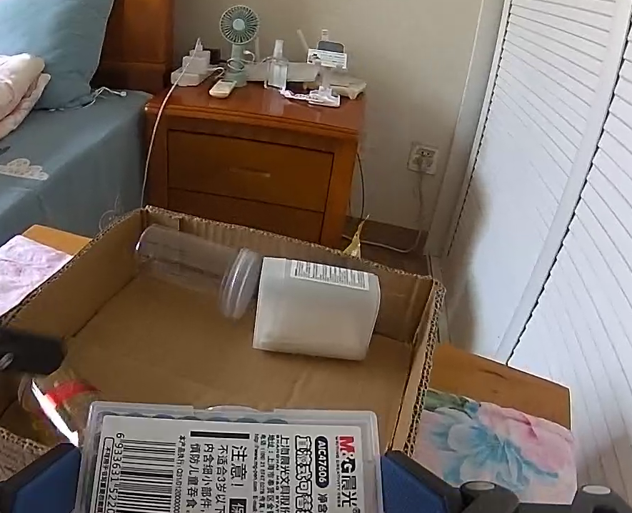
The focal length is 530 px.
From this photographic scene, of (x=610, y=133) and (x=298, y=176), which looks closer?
(x=610, y=133)

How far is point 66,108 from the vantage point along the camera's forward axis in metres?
1.09

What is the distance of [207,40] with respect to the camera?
4.371 ft

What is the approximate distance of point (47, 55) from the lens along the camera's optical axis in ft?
3.43

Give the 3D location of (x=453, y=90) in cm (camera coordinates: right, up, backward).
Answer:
(39.3, 47.0, -141.2)

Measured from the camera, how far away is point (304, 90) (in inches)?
51.14

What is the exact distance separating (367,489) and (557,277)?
655mm

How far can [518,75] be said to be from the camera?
1.10 meters

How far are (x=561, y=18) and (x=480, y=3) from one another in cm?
50.3

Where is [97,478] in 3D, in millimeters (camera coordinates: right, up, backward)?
(-50, -51, -109)

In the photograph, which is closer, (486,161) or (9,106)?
(9,106)

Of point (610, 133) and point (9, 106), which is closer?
point (610, 133)

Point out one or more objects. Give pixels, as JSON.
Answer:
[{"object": "flat clear plastic case", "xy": [231, 506]}]

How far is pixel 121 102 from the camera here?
116.3 centimetres

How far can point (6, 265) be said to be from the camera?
1.474 ft

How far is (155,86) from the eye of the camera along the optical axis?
1.25 metres

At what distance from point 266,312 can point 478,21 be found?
1.25 metres

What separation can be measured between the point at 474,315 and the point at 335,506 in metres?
1.12
